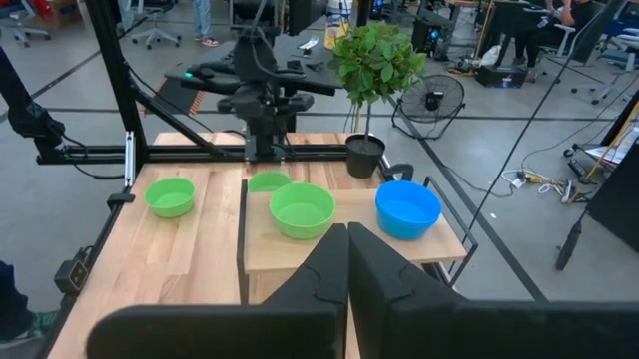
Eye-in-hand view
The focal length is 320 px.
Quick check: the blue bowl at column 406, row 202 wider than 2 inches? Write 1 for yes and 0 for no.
1
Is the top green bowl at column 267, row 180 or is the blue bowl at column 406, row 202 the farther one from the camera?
the top green bowl
